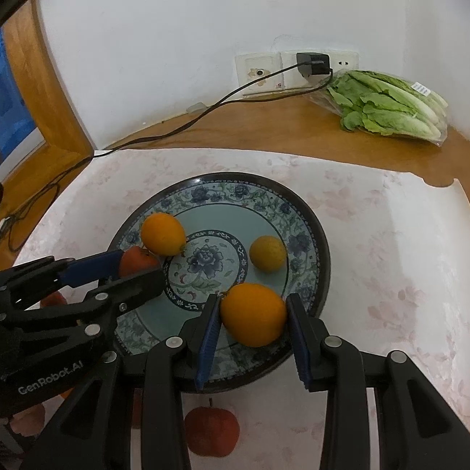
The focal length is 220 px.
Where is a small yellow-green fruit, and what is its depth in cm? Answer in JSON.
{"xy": [267, 253], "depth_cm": 14.1}
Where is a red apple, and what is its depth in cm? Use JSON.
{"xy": [136, 260], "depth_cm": 14.0}
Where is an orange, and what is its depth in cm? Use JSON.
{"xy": [162, 233], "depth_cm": 14.9}
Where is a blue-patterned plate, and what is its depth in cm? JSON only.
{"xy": [302, 223], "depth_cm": 15.9}
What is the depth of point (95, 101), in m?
0.28
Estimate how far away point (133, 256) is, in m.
0.14
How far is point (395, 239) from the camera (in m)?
0.15
